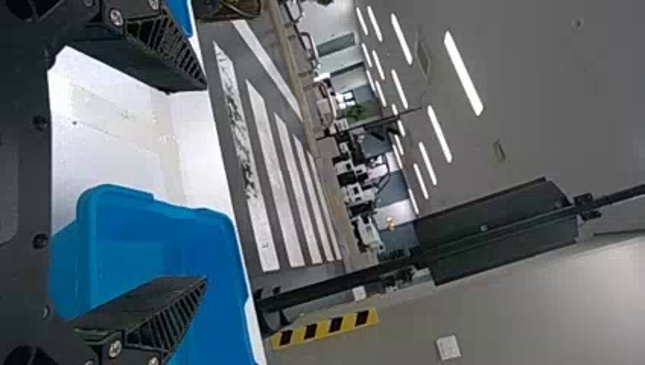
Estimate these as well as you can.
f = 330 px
Q: I want to know how far pixel (434, 38) is from pixel (288, 341). In m, please. Tell me briefly.
A: The distance is about 5.04 m.
Q: If you measured straight from pixel (482, 263) to pixel (575, 318) with a ruler, what would you get? In m, please. Tell me briefly.
A: Just about 0.97 m.
Q: Measure the straight-line distance from pixel (619, 26) to pixel (578, 203). In m, please. Tell me briefly.
A: Around 1.38 m, point to point.
Q: Estimate how far from the lens pixel (327, 216) is. In m, please. Tell me briefly.
A: Close to 6.64 m.
Q: Of pixel (288, 341) and pixel (482, 263), is the latter farther from the camera? Answer yes or no.
A: No
Q: From where the camera stands, is pixel (434, 38) or pixel (619, 26) closer? Tell me briefly.
A: I'd say pixel (619, 26).
Q: How much greater is the camera distance to pixel (575, 318) than to pixel (578, 203)? In m, please. Tell me briefly.
A: 0.55 m behind.
